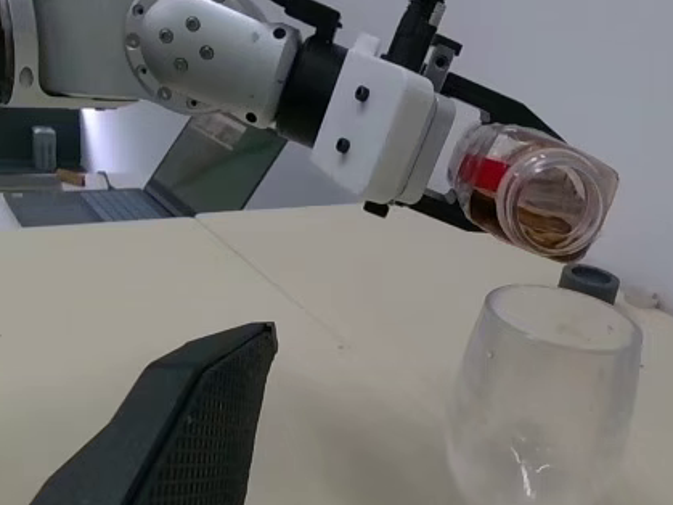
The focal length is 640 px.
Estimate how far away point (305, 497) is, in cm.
35.5
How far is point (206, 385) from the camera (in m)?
0.074
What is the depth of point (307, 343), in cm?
50.7
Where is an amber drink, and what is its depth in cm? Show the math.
Pixel: (548, 214)
Endpoints: (503, 240), (552, 137)
Span in pixels = √((552 − 503)² + (240 − 137)²) = 114 px
Physical span ≈ 4.4 cm
Depth = focal length × physical span / span in pixels = 640 × 4.4 / 114 = 24.7 cm
